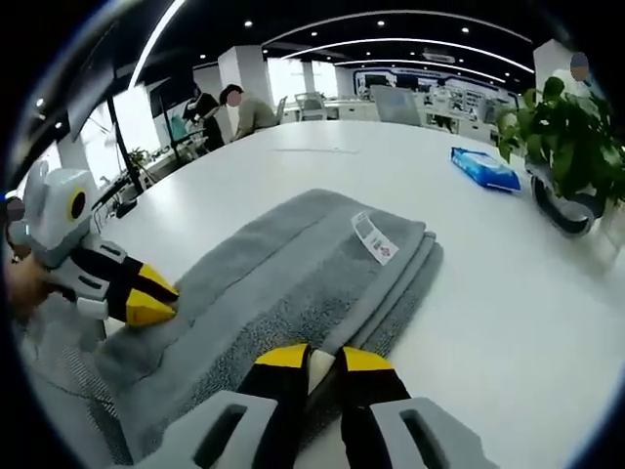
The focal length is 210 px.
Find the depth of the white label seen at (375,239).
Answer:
roughly 175 millimetres
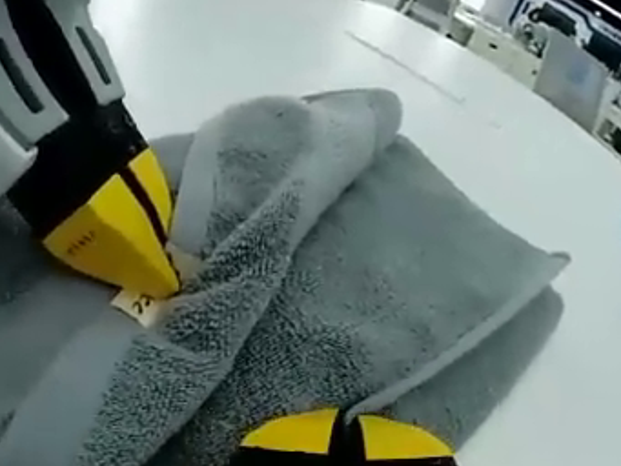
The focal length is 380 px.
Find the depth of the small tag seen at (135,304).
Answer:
roughly 118 millimetres
